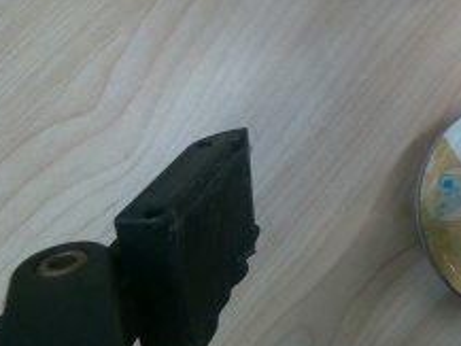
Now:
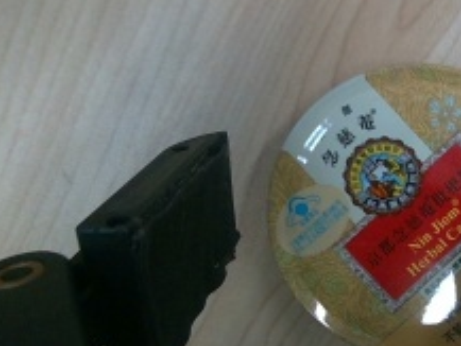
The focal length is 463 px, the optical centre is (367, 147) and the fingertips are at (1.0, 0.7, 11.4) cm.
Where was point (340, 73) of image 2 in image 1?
out of view
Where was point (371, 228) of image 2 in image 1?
out of view
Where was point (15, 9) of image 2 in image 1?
[252, 9]
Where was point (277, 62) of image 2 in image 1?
[434, 81]
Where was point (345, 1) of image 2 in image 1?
out of view
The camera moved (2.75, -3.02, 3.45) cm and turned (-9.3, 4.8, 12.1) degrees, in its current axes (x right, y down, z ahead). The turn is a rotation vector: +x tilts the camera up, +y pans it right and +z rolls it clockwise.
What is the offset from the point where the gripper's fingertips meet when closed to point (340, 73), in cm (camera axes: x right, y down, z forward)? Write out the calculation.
Match in image 1: out of view, so can't triangulate
Depth by eye ≈ 13.0 cm
Right of the camera = (x − centre x) × depth ÷ focal length = (340 − 367) × 13.0 ÷ 463 = -0.8 cm
Down from the camera = (y − centre y) × depth ÷ focal length = (73 − 147) × 13.0 ÷ 463 = -2.1 cm
Offset = (right, down, depth) − fingertips = (-0.8, -2.1, 13.0) − (1.0, 0.7, 11.4) = (-1.8, -2.8, 1.6) cm
Between the fingers? no
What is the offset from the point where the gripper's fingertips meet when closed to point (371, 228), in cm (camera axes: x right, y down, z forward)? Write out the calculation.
Match in image 1: out of view, so can't triangulate
Depth by eye ≈ 10.9 cm
Right of the camera = (x − centre x) × depth ÷ focal length = (371 − 367) × 10.9 ÷ 463 = 0.1 cm
Down from the camera = (y − centre y) × depth ÷ focal length = (228 − 147) × 10.9 ÷ 463 = 1.9 cm
Offset = (right, down, depth) − fingertips = (0.1, 1.9, 10.9) − (1.0, 0.7, 11.4) = (-0.9, 1.2, -0.5) cm
Between the fingers? yes
